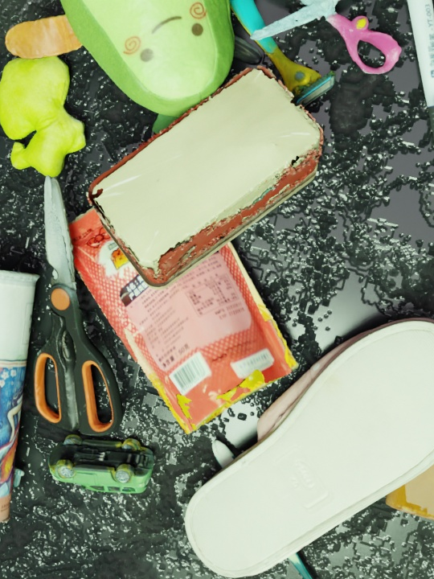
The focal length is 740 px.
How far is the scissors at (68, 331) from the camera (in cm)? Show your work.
Opposite edges: (45, 177), (117, 427)
Actual size parallel to the image plane ~ 21.8 cm
Size in the image = sqrt((117 - 45)**2 + (427 - 177)**2) = 260 px
Distance from the camera = focal length * actual size / size in the image = 740 * 21.8 / 260 = 62.0 cm
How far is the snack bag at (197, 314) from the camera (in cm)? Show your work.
Opposite edges: (89, 210), (215, 417)
Actual size parallel to the image plane ~ 20.0 cm
Size in the image = sqrt((215 - 89)**2 + (417 - 210)**2) = 242 px
Distance from the camera = focal length * actual size / size in the image = 740 * 20.0 / 242 = 61.2 cm
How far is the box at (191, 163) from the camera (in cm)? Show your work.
Opposite edges: (119, 249), (307, 111)
Actual size parallel to the image plane ~ 17.5 cm
Size in the image = sqrt((307 - 119)**2 + (249 - 111)**2) = 233 px
Distance from the camera = focal length * actual size / size in the image = 740 * 17.5 / 233 = 55.6 cm
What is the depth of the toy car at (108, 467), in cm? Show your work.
Opposite edges: (49, 460), (153, 468)
Actual size parallel to the image plane ~ 9.1 cm
Size in the image = sqrt((153 - 49)**2 + (468 - 460)**2) = 104 px
Distance from the camera = focal length * actual size / size in the image = 740 * 9.1 / 104 = 64.8 cm
